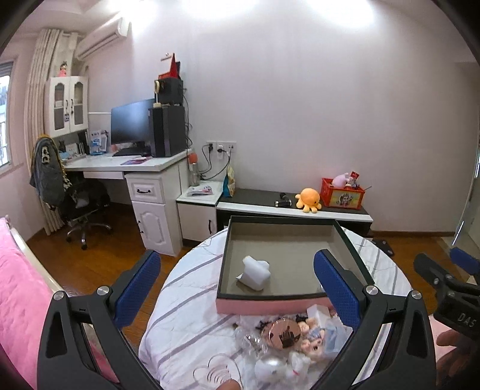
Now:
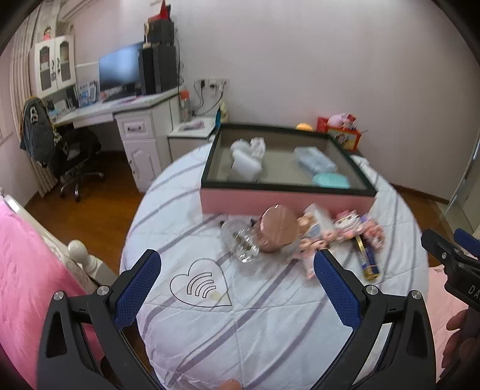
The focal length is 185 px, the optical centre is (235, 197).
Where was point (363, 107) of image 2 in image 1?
[365, 161]
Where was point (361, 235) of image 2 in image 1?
hidden
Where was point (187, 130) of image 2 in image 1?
[195, 196]
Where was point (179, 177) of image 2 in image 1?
[193, 273]
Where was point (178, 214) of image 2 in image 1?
[196, 313]
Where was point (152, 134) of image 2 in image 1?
[161, 199]
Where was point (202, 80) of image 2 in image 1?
[210, 143]
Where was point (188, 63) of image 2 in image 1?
[196, 125]
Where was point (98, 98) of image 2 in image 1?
[109, 149]
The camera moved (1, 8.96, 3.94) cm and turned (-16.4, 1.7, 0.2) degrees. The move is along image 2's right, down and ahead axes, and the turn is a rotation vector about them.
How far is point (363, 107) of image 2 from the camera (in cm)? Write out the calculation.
In image 1: (365, 161)
Lens distortion: too large to triangulate
Depth: about 114.6 cm
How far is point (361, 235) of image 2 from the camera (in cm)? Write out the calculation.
In image 1: hidden, so can't triangulate
Depth: about 22.2 cm
